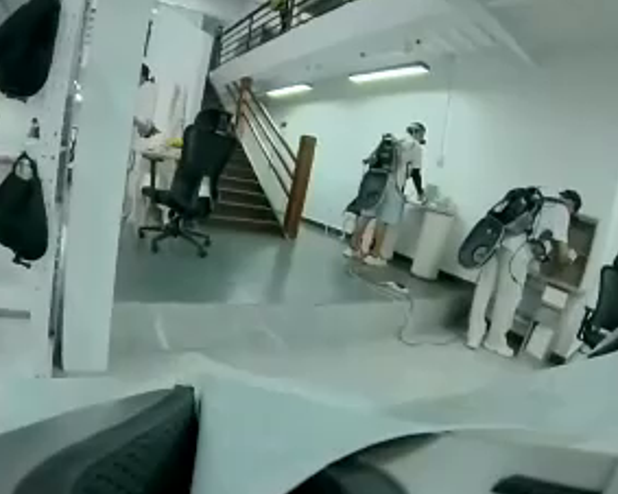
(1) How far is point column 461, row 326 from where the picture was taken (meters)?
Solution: 3.36 m
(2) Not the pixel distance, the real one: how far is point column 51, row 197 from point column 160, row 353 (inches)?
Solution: 47 in
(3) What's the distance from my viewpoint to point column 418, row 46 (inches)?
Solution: 145 in
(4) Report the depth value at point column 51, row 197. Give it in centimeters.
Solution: 63 cm
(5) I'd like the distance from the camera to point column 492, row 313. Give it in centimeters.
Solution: 302 cm
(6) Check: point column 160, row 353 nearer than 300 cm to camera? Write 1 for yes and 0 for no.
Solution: 1
